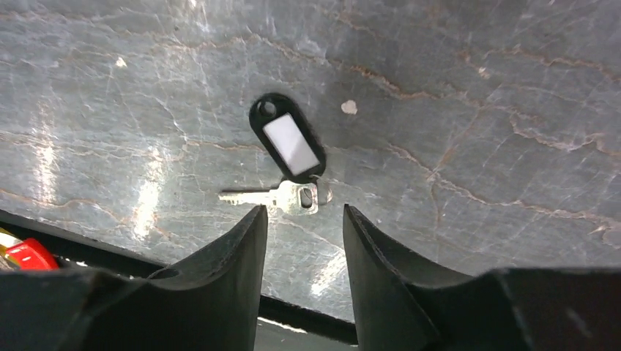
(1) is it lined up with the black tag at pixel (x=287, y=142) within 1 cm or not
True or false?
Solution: false
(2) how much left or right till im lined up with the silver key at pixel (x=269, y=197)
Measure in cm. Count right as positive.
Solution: -1.9
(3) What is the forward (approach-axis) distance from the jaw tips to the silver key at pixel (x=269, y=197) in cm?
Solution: 1.8
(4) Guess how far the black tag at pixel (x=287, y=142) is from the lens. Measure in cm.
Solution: 14.8
